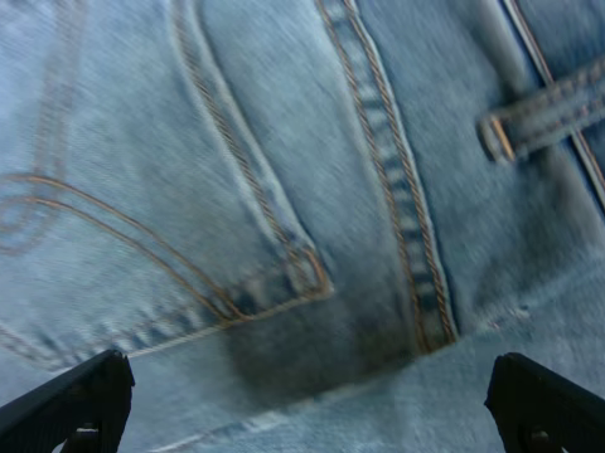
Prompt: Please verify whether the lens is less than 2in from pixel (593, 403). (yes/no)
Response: no

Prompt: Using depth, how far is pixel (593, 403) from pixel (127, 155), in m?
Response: about 0.134m

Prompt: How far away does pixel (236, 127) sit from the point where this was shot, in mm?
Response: about 122mm

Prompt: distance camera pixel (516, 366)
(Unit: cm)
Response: about 8.4cm

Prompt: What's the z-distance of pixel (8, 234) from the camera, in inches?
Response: about 5.8in

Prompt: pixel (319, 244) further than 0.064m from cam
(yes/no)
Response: yes

